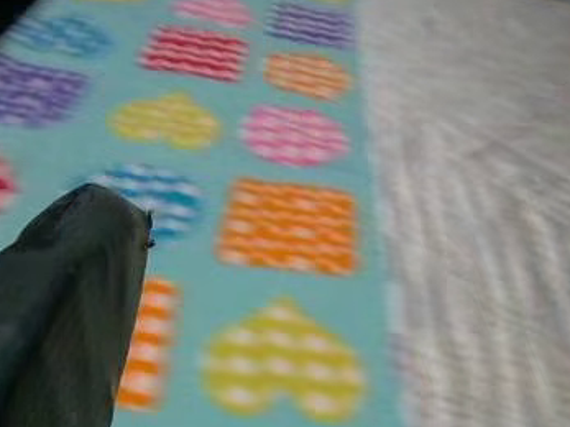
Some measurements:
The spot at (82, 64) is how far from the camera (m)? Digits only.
0.87
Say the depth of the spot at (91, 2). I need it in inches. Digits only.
40
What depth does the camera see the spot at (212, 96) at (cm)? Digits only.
86
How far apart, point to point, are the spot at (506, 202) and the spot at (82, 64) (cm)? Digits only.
56
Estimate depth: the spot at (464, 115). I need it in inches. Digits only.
37
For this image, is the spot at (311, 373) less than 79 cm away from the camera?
Yes.
